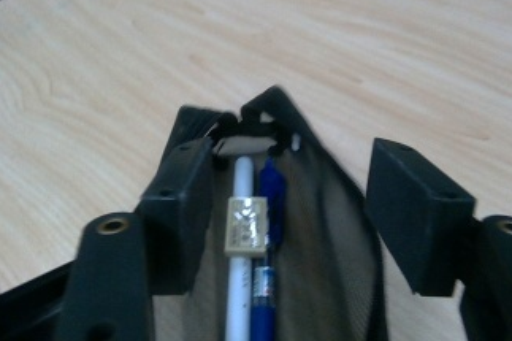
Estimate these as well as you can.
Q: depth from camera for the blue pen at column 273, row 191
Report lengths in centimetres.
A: Approximately 22.0 cm.
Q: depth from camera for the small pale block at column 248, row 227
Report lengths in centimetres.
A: Approximately 20.0 cm.
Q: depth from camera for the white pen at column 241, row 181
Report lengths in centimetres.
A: Approximately 22.4 cm.
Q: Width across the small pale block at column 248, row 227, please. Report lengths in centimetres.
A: Approximately 2.4 cm.
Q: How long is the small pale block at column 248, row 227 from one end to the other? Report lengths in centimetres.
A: Approximately 3.5 cm.
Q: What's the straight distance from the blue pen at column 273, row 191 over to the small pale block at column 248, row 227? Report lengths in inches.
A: Approximately 1.3 in.
